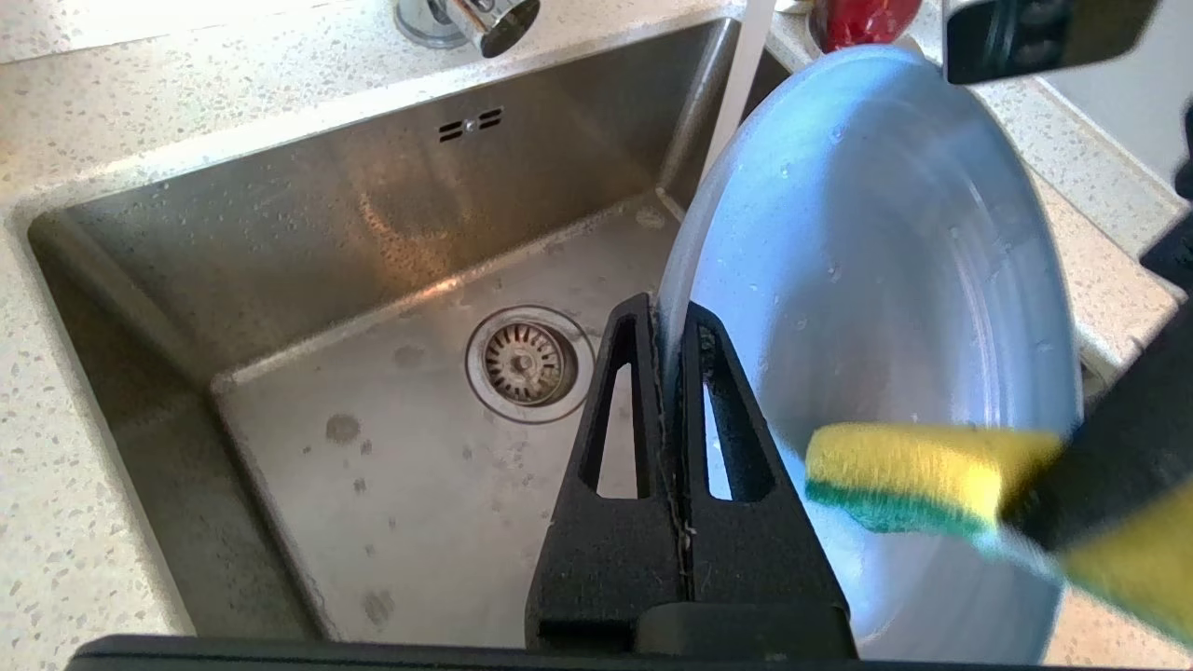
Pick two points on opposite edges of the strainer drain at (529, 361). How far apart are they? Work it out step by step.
True size ≈ 10.7 cm
Edge pixels: (513, 420), (544, 308)
Apparent size = √((544 - 513)² + (420 - 308)²) = 116 px
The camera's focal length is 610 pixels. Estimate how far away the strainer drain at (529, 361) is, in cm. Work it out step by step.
Distance from the camera = focal length × true size / apparent size = 610 × 10.7 / 116 = 56.3 cm
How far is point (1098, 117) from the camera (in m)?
0.456
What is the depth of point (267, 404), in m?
0.462
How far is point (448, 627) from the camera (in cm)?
42.4
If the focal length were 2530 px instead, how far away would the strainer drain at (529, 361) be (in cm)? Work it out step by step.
Distance from the camera = focal length × true size / apparent size = 2530 × 10.7 / 116 = 233.4 cm
